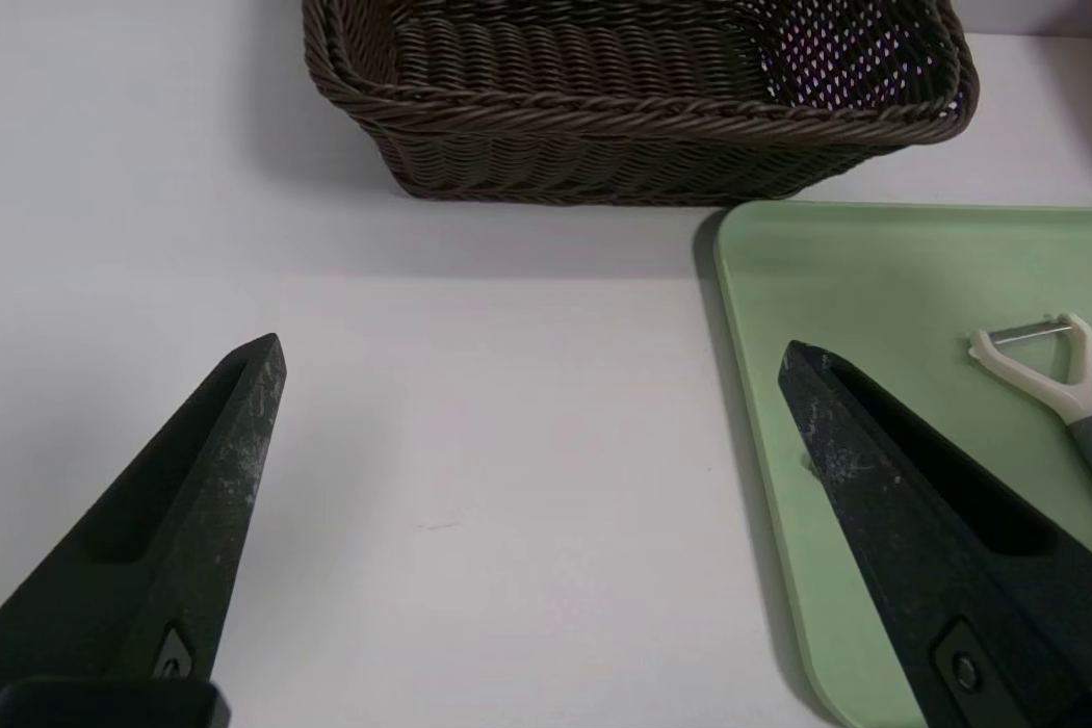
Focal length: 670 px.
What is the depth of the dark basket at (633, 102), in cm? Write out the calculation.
Physical size ~ 27.7 cm
Edge pixels: (332, 102), (976, 102)
Size in pixels = 976 - 332 = 644 px
Depth = focal length * physical size / size in pixels = 670 * 27.7 / 644 = 28.8 cm
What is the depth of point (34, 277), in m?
0.328
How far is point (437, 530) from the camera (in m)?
0.293
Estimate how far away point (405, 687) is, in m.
0.266
